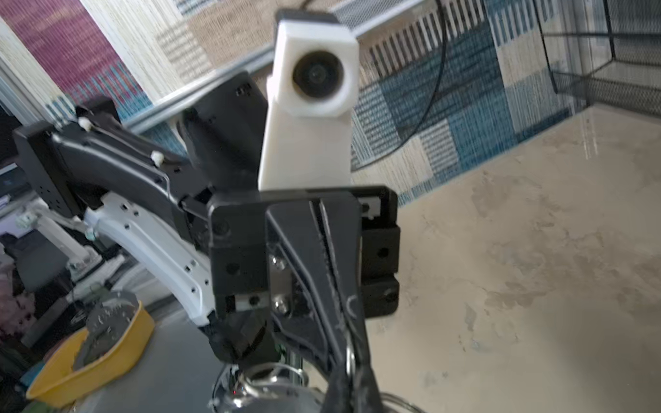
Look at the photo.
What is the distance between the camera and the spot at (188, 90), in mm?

Approximately 650 millimetres.

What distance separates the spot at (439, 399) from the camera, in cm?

Approximately 37.6 centimetres.

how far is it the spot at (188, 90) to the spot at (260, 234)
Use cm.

Approximately 58.9 centimetres.

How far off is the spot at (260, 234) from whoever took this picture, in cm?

Approximately 16.2 centimetres.

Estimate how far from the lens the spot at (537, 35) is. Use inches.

Approximately 25.6 inches.

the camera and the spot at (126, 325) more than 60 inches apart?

No.

